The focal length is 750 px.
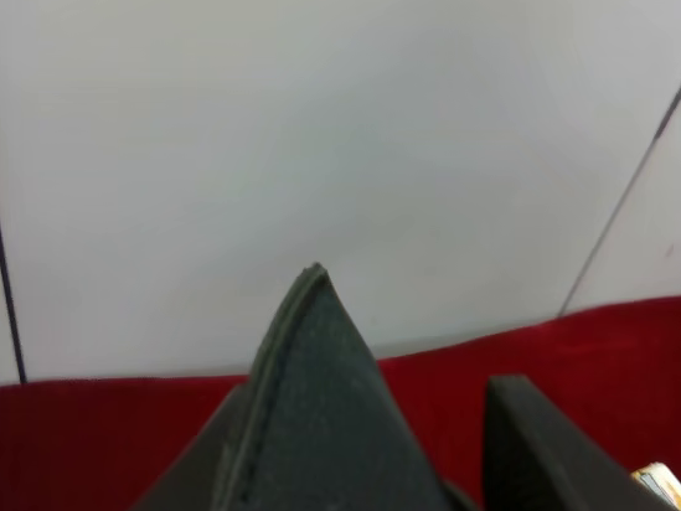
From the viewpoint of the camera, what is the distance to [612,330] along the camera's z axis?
56.7 cm

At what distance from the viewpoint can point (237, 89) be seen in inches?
13.93

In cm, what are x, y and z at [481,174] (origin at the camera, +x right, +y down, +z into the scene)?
(8.2, -4.7, 43.6)

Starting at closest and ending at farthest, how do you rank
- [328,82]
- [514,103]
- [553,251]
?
[328,82]
[514,103]
[553,251]

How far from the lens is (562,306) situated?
0.561m

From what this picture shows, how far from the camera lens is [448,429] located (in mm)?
506

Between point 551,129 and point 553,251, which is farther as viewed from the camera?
point 553,251

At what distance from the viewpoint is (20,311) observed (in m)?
0.420

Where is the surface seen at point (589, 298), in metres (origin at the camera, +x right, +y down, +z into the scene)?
(0.186, 0.032, 0.563)

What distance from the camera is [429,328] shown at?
1.758ft

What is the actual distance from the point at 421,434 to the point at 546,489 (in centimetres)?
42.5

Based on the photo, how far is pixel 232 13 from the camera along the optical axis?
32.6cm

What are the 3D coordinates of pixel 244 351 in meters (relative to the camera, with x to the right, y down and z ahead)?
(-0.063, 0.063, 0.498)

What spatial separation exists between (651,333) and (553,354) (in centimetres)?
8.2

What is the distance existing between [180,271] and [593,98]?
0.814ft

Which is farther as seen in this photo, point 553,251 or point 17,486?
point 553,251

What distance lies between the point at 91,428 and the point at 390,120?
0.252 m

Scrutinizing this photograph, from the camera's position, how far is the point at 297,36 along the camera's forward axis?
342mm

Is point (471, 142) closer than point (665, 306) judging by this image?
Yes

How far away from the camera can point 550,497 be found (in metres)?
0.085

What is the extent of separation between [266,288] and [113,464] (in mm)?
133

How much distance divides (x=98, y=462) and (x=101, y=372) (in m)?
0.058

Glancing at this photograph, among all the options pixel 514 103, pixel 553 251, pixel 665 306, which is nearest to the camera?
pixel 514 103
